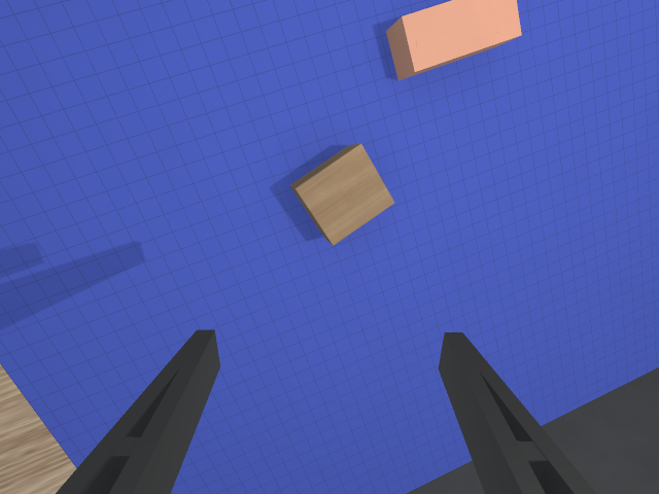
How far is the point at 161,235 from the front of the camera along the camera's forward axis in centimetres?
24.1

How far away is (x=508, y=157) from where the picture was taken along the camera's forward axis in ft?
0.940

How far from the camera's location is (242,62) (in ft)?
0.745

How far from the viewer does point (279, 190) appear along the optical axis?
25.2 centimetres

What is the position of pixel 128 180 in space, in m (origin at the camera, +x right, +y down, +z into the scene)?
(-0.132, -0.043, 0.229)

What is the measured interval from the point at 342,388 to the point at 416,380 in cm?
7.0

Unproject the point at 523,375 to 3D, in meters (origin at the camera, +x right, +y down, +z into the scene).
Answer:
(0.193, 0.127, 0.347)

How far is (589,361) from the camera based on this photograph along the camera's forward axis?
1.192ft

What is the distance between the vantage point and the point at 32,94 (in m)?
0.207

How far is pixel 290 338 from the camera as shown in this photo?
281 mm

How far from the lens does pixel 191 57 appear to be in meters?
0.220

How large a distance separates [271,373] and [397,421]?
13.3 cm

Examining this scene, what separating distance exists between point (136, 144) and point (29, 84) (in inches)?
2.48

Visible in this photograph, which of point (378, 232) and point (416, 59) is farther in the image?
point (378, 232)

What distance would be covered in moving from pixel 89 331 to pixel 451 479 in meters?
0.562

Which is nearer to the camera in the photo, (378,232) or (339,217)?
(339,217)

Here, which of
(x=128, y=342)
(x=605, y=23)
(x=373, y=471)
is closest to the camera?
(x=128, y=342)
